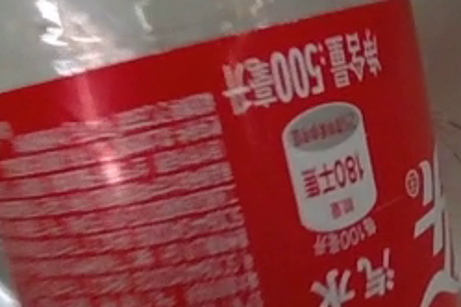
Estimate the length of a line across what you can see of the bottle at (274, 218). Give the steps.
True span ≈ 5.1 cm
Edges: (11, 266), (441, 188)
Apparent span = √((441 - 11)² + (266 - 188)²) = 437 px
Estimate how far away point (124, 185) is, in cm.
7.3
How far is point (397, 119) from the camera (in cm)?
7.9
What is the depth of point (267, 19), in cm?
7.2
